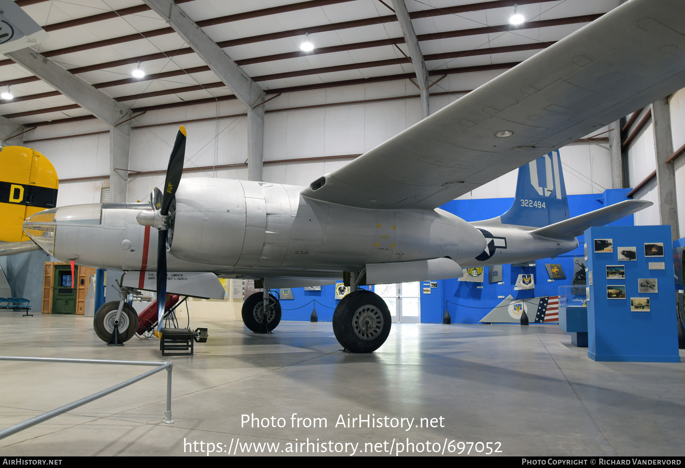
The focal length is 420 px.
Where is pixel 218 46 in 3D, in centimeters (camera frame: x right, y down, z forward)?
(-498, -753, 1700)

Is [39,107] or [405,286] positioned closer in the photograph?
[405,286]

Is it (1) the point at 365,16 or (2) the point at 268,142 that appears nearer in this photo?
(1) the point at 365,16

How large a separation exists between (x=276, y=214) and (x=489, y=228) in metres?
5.12

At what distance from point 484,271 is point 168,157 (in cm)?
1655

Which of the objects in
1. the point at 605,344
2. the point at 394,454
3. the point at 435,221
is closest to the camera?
the point at 394,454

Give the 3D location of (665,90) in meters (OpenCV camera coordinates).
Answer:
(3.14, -1.40, 4.11)

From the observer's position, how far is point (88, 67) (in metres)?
18.7

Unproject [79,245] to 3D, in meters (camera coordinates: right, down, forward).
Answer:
(-4.65, 0.21, 7.48)

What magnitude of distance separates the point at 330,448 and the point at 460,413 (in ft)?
4.22

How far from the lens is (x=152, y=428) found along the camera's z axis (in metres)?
2.82

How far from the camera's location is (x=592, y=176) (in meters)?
17.1

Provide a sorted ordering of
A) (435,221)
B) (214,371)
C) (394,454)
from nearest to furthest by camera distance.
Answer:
1. (394,454)
2. (214,371)
3. (435,221)

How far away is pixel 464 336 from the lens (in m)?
10.8

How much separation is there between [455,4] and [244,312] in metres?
12.3

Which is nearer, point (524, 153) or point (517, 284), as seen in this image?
point (524, 153)

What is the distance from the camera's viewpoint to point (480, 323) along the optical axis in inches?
643

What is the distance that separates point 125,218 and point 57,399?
474 cm

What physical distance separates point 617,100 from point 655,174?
1019 centimetres

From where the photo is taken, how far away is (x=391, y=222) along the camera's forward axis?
707 cm

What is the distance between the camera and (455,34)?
15.9m

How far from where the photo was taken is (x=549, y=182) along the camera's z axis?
11.2 m

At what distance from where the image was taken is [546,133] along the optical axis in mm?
5020
